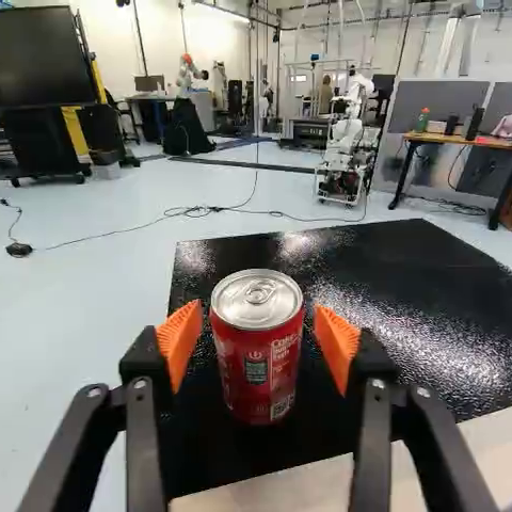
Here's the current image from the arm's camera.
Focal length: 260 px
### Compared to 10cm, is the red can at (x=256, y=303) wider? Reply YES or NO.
NO

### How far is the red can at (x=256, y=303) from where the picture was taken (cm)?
16.7cm

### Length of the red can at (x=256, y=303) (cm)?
12.1cm

